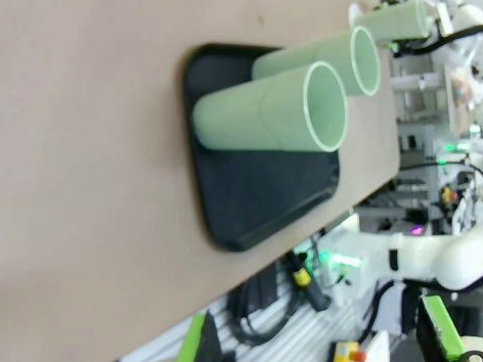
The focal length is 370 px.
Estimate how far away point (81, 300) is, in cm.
29.4
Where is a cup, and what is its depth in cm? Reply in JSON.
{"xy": [294, 109], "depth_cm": 32.5}
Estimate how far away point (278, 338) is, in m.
0.79
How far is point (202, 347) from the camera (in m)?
0.12
